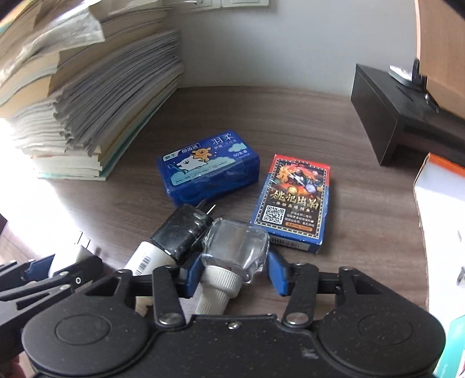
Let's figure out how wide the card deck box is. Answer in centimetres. 5.9
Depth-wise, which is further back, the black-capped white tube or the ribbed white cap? black-capped white tube
